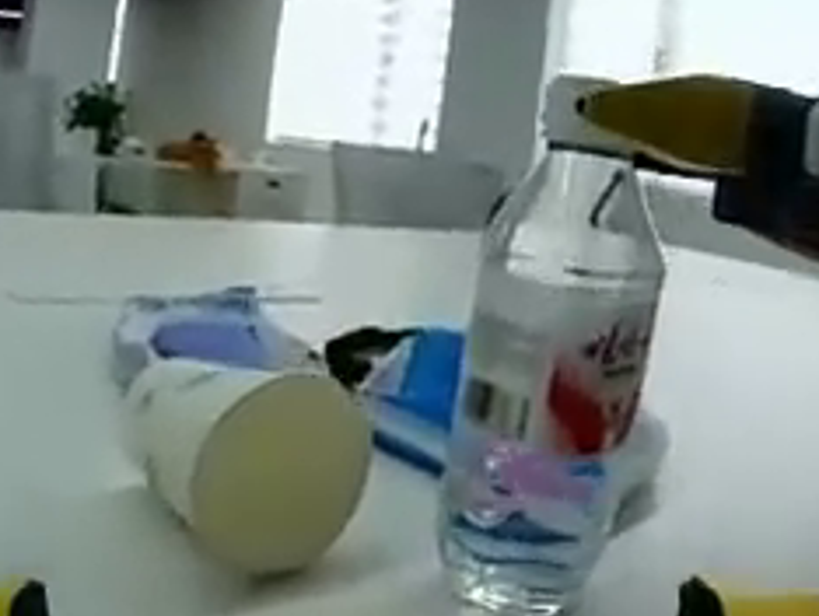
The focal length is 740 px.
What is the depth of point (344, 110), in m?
4.210
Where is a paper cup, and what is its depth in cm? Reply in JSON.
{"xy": [260, 456], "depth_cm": 23.8}
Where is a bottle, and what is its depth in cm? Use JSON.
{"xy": [572, 250], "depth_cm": 21.5}
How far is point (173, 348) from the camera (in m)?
0.433
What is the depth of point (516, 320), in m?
0.219
